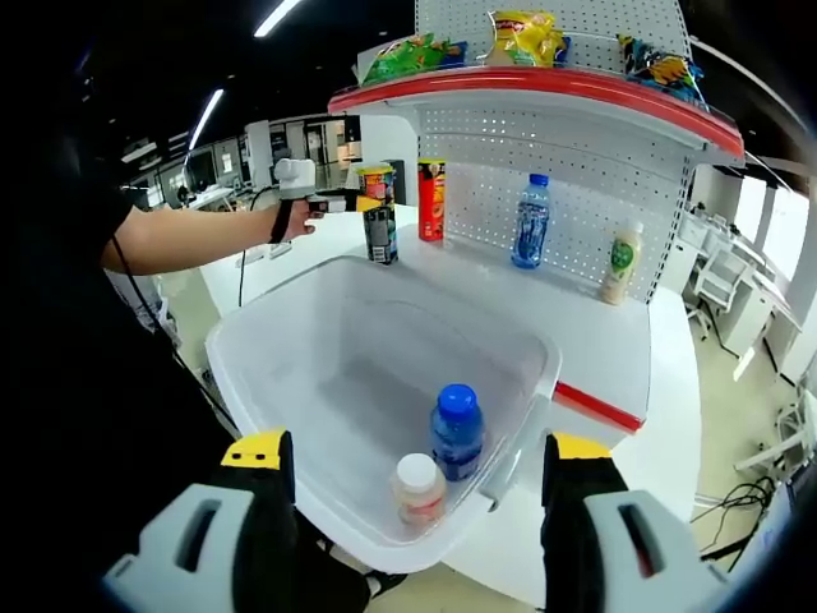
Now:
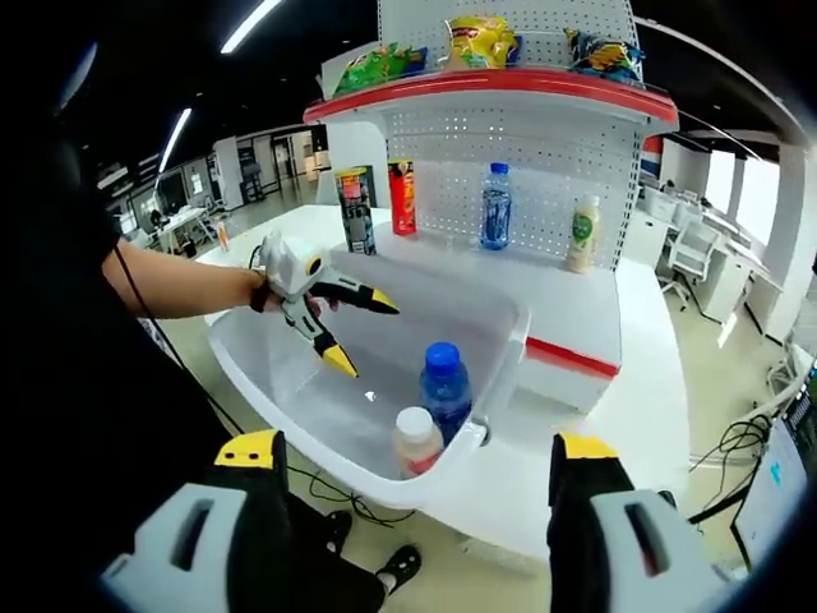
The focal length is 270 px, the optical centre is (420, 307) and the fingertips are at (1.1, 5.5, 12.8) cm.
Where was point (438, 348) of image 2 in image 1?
[454, 391]
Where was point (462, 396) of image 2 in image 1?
[473, 442]
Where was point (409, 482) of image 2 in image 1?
[405, 546]
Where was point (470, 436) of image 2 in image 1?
[476, 507]
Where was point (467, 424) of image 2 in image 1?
[475, 494]
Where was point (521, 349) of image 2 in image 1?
[546, 404]
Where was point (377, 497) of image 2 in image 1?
[365, 561]
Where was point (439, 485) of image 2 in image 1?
[440, 554]
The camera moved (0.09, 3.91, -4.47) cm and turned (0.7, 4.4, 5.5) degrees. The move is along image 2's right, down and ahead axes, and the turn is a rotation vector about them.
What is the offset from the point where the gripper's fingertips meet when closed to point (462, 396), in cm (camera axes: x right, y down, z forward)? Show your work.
Same point in image 1: (473, 442)
Lens distortion: too large to triangulate
Estimated depth ~ 32.4 cm
Right of the camera ~ 5.3 cm
Down from the camera ~ 11.2 cm
From the fingertips = (right, down, depth) - fingertips = (5.3, 11.2, 32.4) - (1.1, 5.5, 12.8) = (4.2, 5.7, 19.6) cm
Between the fingers? no
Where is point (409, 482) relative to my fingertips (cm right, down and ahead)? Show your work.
Same point in image 1: (405, 546)
Lens distortion: too large to triangulate
Estimated depth ~ 17.0 cm
Right of the camera ~ -0.8 cm
Down from the camera ~ 13.0 cm
From the fingertips = (right, down, depth) - fingertips = (-0.8, 13.0, 17.0) - (1.1, 5.5, 12.8) = (-1.9, 7.5, 4.2) cm
Between the fingers? no
